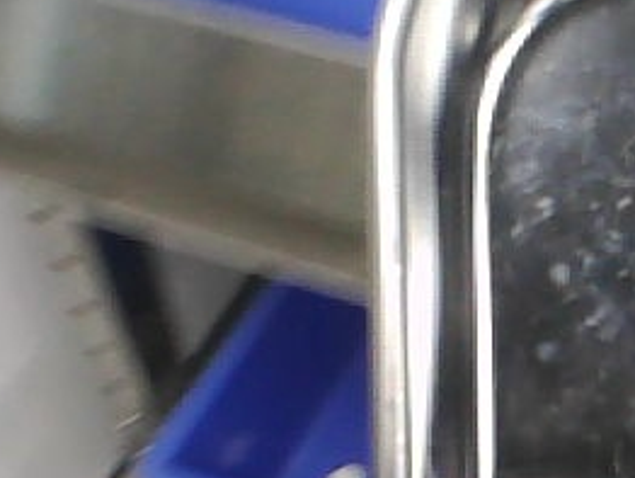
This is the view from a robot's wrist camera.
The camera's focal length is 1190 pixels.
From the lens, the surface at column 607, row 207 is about 14.1 cm away.
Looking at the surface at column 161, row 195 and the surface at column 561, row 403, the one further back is the surface at column 161, row 195.
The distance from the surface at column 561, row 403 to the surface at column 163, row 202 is 34.0 cm.
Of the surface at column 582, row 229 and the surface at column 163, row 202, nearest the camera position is the surface at column 582, row 229.
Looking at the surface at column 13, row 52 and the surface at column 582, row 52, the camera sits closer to the surface at column 582, row 52.
